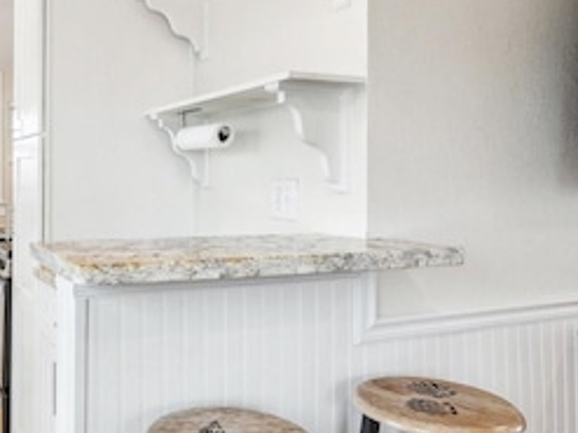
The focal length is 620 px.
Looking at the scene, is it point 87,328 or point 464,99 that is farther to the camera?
point 464,99

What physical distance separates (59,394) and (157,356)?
23cm

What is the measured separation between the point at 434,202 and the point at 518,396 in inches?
25.2

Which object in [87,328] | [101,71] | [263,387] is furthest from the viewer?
[101,71]

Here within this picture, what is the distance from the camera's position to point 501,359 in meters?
2.04

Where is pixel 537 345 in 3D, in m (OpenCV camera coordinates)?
(0.68, 0.37, 2.12)

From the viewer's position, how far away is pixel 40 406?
2112 mm

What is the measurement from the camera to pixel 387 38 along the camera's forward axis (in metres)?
1.74

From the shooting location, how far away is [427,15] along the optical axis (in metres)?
1.83

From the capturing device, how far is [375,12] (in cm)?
171

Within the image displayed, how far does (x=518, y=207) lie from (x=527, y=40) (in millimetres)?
495

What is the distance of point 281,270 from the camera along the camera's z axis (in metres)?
1.27

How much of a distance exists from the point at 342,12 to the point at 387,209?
0.55 m

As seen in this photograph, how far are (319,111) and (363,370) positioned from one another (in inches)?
26.8

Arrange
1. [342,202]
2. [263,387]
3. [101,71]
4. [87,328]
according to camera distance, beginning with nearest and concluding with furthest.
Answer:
[87,328]
[263,387]
[342,202]
[101,71]

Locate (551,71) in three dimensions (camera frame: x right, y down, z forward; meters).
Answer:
(0.74, -0.45, 2.15)

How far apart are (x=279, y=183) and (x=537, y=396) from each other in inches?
38.2

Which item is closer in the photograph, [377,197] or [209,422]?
[209,422]

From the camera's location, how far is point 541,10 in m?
2.10

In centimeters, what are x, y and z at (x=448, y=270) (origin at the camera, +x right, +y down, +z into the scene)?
(40, 14, 191)

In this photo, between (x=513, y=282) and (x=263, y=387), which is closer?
(x=263, y=387)

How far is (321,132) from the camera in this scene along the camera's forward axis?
1739 mm

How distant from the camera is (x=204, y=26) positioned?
92.1 inches
